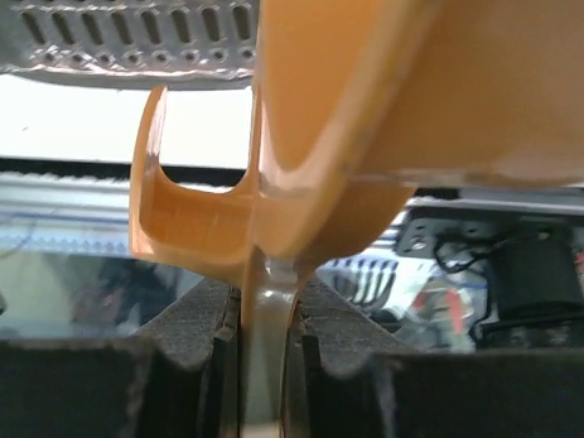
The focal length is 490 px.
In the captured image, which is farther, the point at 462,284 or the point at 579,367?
the point at 462,284

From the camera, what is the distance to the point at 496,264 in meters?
0.39

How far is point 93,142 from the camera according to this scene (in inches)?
12.72

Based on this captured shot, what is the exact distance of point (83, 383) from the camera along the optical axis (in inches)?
1.29

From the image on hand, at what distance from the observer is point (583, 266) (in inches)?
17.27

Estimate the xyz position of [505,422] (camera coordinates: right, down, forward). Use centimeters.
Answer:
(1.3, 1.3, 3.2)

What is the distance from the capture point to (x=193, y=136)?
1.038 ft

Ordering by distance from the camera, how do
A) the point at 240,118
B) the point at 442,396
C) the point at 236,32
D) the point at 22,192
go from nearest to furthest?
the point at 442,396, the point at 236,32, the point at 240,118, the point at 22,192

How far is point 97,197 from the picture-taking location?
386 millimetres

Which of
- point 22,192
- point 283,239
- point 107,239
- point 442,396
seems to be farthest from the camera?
point 107,239

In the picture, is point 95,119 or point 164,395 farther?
point 95,119

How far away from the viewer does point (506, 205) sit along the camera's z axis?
377mm

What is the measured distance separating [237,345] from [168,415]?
0.151 feet

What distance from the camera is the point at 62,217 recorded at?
1.366 feet

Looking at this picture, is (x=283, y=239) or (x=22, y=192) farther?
(x=22, y=192)

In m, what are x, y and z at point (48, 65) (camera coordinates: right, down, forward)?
(-0.088, -0.056, 0.170)

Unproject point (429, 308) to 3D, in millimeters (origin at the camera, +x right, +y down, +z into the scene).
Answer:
(140, 91, 515)

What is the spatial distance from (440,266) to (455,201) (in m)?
0.07

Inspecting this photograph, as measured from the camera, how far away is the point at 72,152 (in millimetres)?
335

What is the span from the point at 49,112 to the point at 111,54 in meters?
0.16

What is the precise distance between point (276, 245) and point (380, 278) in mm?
409
